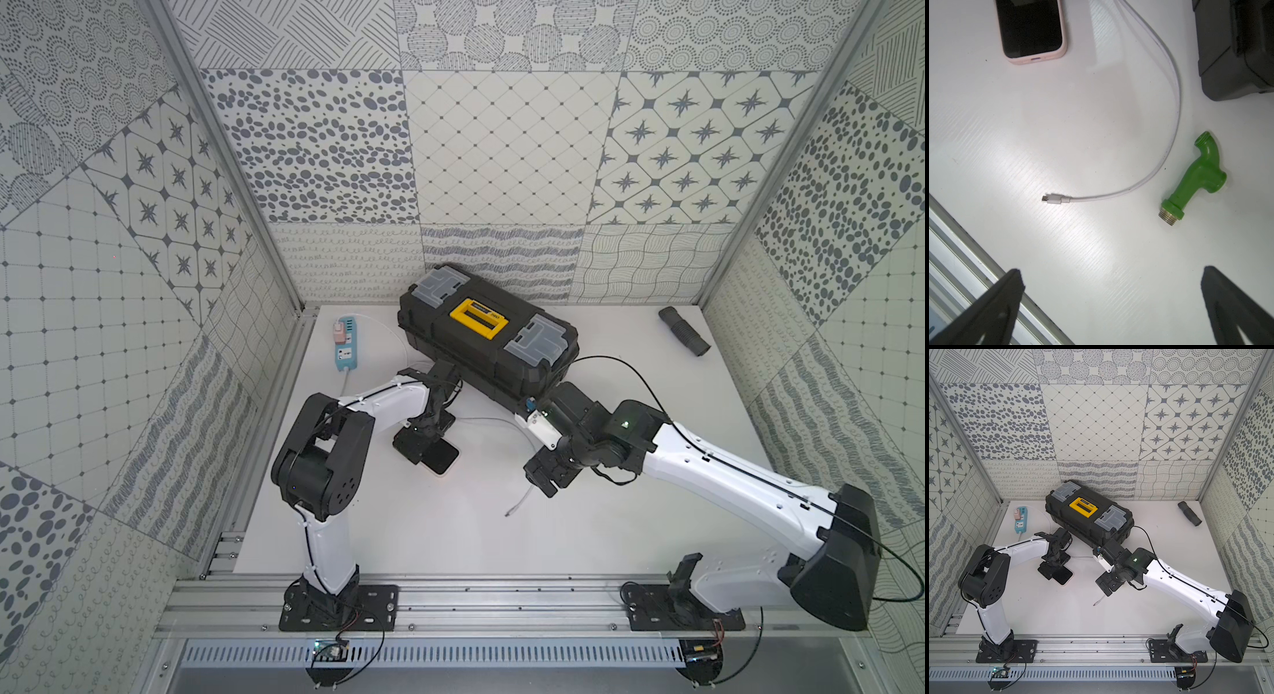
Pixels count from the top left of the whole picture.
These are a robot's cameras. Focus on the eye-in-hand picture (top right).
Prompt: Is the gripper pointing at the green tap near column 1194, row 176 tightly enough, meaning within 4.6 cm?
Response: No.

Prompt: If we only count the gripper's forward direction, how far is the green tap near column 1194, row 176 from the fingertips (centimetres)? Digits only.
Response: 13.0

